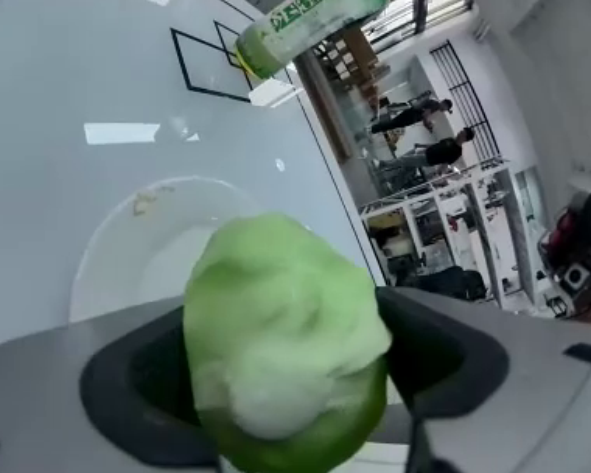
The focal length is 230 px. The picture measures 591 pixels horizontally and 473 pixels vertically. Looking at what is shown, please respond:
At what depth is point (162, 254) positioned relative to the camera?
0.118 meters

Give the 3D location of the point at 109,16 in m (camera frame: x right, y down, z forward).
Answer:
(-0.135, -0.146, 0.092)

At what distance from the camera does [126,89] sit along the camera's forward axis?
0.108 m

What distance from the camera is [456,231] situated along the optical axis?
2.447 meters

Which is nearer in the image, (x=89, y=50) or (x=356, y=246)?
(x=89, y=50)

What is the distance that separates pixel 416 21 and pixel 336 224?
6.981 metres

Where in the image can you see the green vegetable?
(285, 350)

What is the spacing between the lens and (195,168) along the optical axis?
0.483 ft

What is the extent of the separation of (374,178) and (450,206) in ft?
4.943

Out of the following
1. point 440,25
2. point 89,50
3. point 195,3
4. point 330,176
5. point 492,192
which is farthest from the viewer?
point 440,25

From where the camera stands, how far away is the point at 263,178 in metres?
0.212

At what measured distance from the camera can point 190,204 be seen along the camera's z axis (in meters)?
0.135

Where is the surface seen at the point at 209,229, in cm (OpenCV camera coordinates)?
(-5.5, -0.3, 14.6)

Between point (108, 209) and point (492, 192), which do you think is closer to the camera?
point (108, 209)

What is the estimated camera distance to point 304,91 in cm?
36.9

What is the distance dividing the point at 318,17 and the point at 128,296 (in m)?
0.278

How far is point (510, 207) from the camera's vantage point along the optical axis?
2.194 metres

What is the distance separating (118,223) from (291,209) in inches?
6.51
